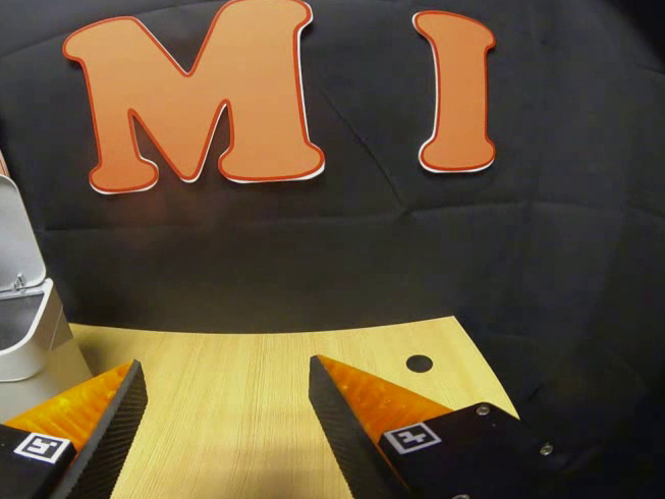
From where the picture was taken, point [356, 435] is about 8.9 centimeters away.
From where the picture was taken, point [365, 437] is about 8.7 centimeters away.
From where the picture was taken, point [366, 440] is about 8.5 centimeters away.
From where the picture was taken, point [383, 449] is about 7.7 centimeters away.
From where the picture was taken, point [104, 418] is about 7.6 centimeters away.
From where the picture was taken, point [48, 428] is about 5.9 centimeters away.
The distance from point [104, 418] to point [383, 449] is 8.7 centimeters.
